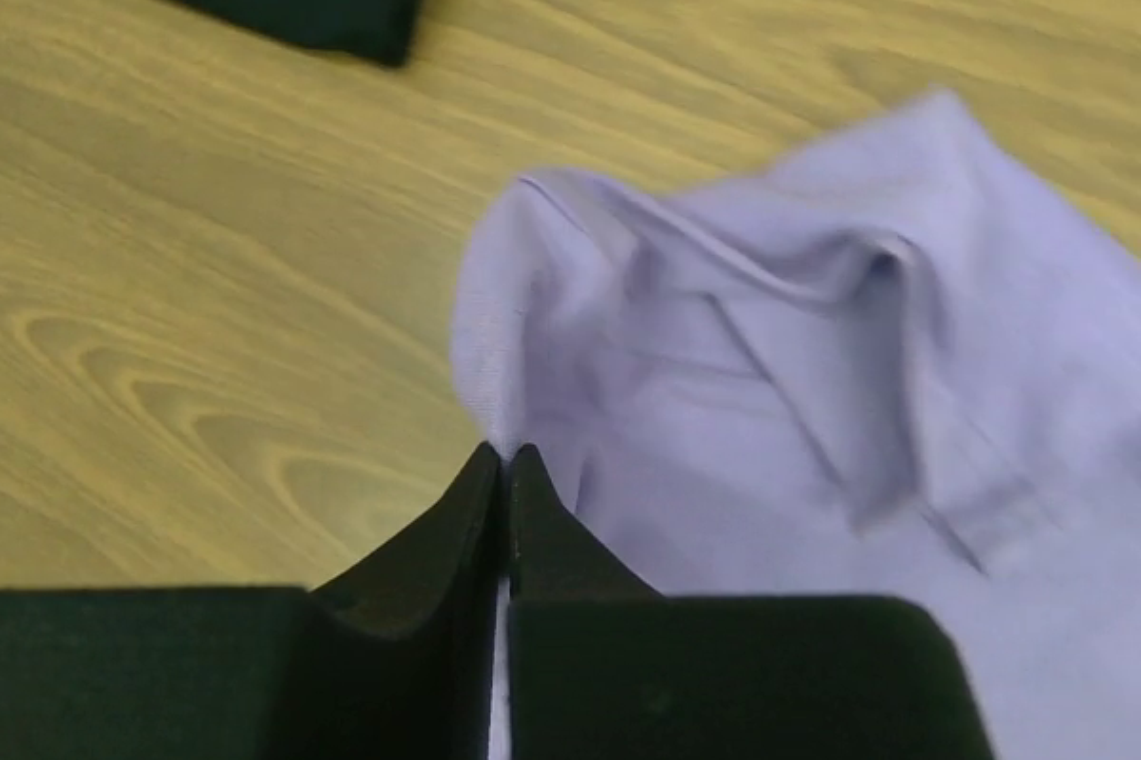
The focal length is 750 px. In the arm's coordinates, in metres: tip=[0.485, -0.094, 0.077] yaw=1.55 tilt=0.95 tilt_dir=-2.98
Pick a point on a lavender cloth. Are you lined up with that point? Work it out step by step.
Lavender cloth: at (843, 369)
Where the gripper would land, going straight down: (562, 438)
Offset right in the picture ≈ 0.071 m
Offset up in the picture ≈ 0.017 m
Picture right, in the arm's axes = (cos(yaw), sin(yaw)) = (cos(1.55), sin(1.55)) = (0.021, 1.000)
Picture up, in the arm's axes = (-sin(yaw), cos(yaw)) = (-1.000, 0.021)
Move = offset right × picture right + offset up × picture up = 0.071 × (0.021, 1.000) + 0.017 × (-1.000, 0.021) = (-0.016, 0.071) m
Goal = tip + move = (0.485, -0.094) + (-0.016, 0.071) = (0.469, -0.023) m
Distance to move = √((-0.016)² + 0.071²) = 0.073 m
Lined up (within 0.02 m)? 0.073 ≥ 0.02, so no
